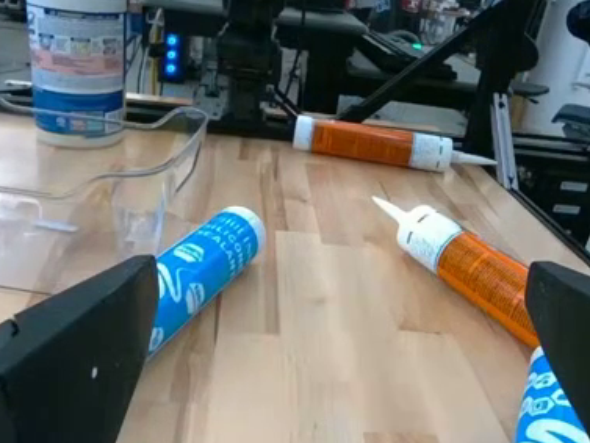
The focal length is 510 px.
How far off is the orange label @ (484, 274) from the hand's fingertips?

31.2 cm.

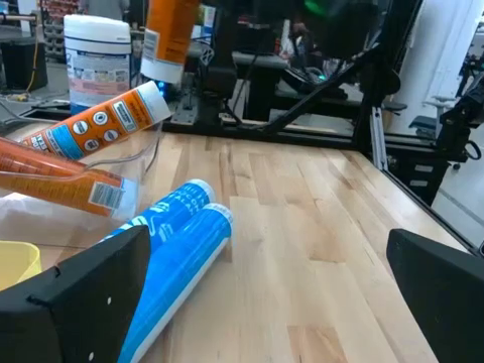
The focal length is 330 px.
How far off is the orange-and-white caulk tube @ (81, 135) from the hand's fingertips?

31.4 cm.

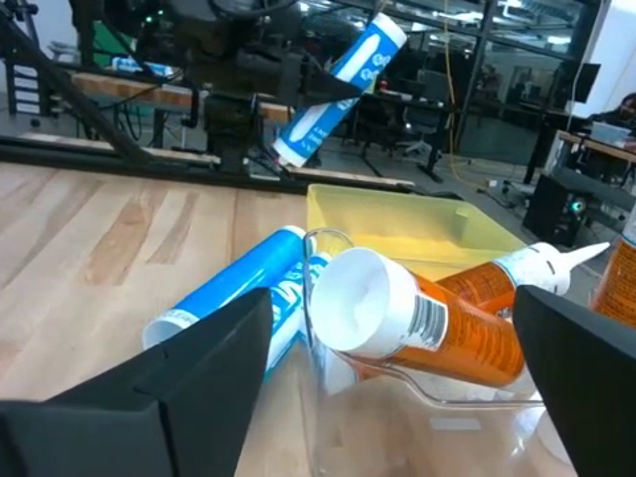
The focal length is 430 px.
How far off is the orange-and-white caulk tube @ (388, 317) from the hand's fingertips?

7.8 cm.

